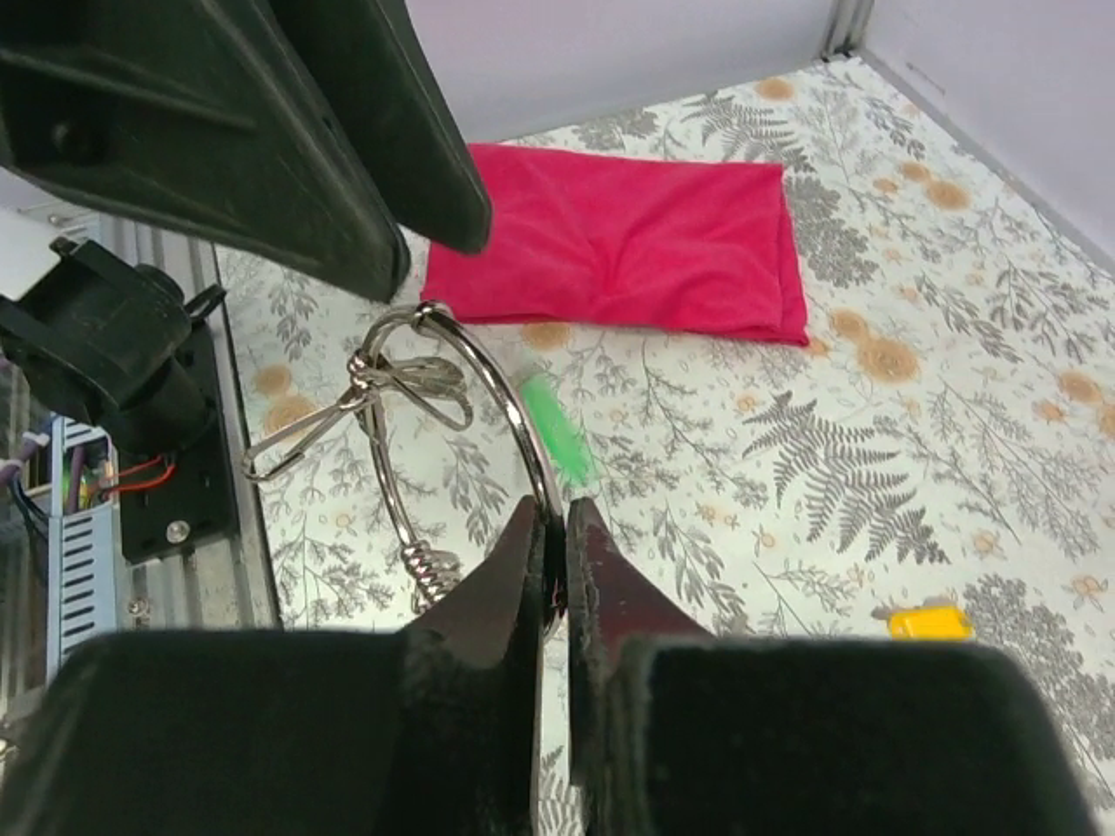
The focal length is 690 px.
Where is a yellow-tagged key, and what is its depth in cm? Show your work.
Location: (931, 622)
Edge pixels: (889, 623), (969, 623)
Span in the image = 969 − 889 = 80 px
True span ≈ 4.7 cm
Distance from the camera = focal length × true span ÷ span in the image = 690 × 4.7 ÷ 80 = 40.5 cm
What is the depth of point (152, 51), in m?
0.118
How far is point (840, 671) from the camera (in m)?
0.033
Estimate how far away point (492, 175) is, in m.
0.601
